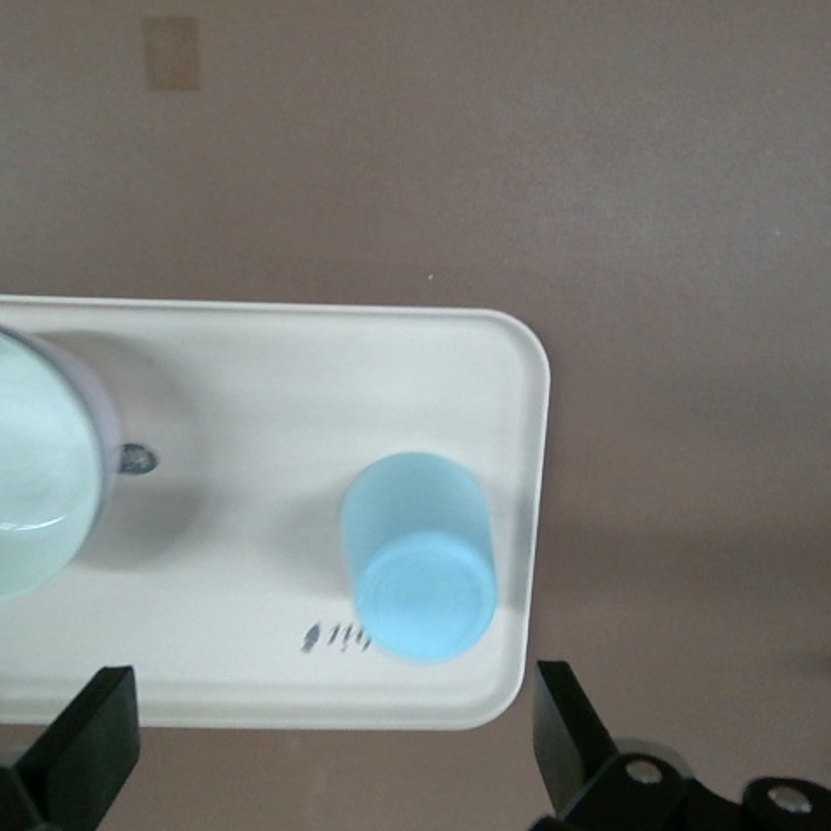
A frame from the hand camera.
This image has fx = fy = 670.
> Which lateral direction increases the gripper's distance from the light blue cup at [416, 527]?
left
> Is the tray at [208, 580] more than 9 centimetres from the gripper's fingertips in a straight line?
yes
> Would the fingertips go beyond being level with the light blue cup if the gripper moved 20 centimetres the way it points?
yes
